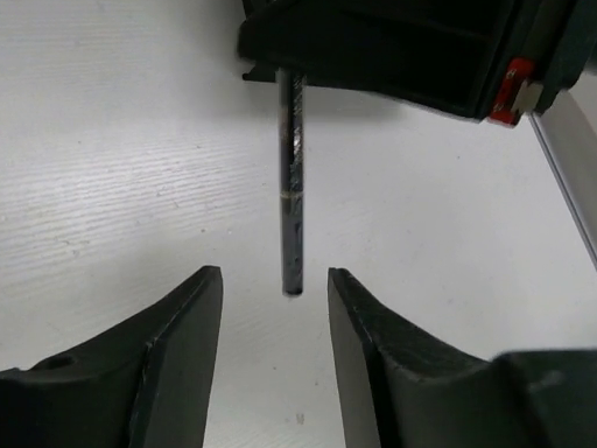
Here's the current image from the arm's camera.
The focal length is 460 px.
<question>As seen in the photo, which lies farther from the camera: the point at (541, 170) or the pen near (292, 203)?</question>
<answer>The point at (541, 170)</answer>
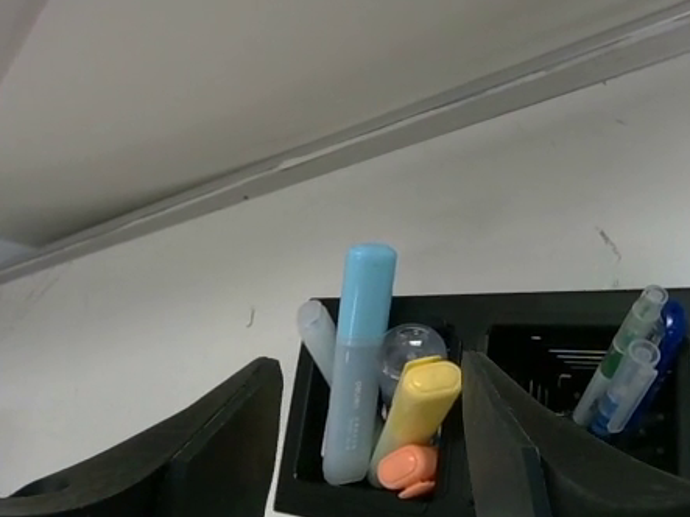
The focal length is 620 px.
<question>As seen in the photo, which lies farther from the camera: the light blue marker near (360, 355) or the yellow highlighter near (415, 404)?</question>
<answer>The light blue marker</answer>
